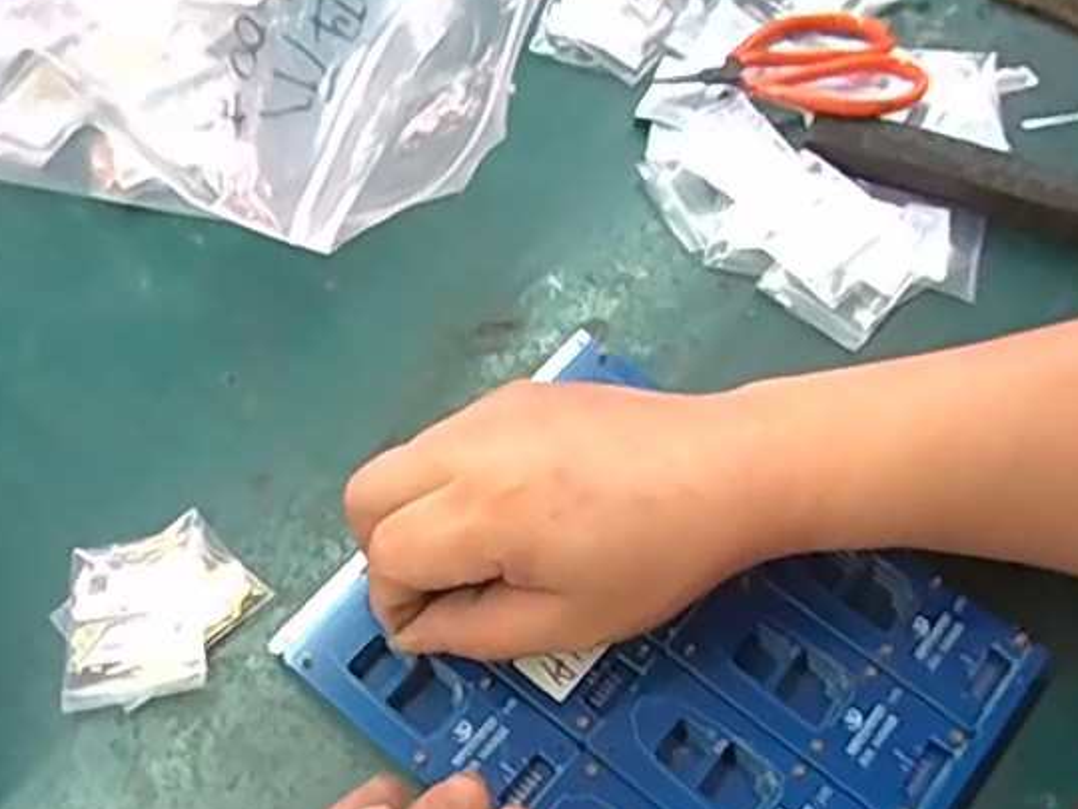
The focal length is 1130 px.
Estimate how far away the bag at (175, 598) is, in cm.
37.3
